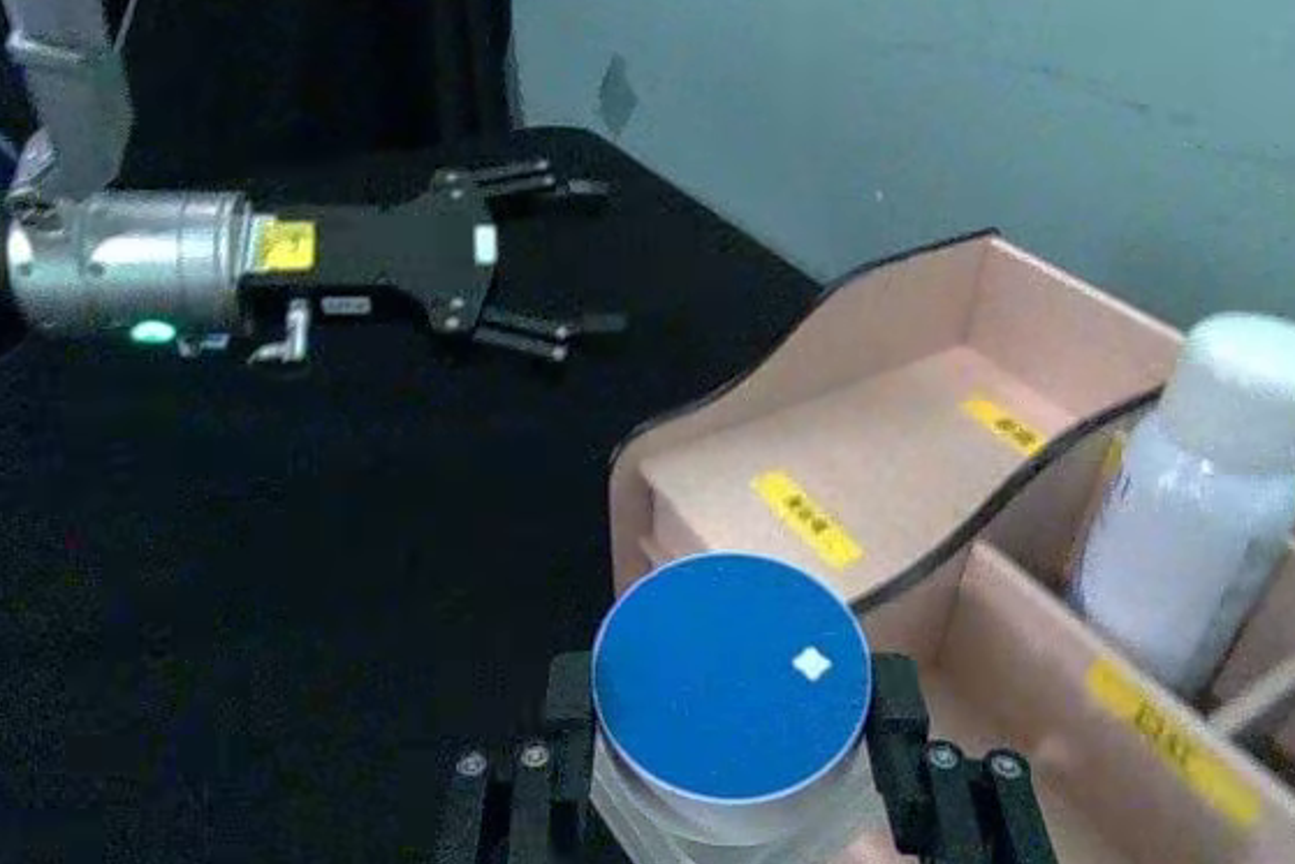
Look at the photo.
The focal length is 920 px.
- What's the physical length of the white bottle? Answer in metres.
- 0.098 metres
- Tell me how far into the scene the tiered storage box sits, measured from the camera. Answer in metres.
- 0.356 metres
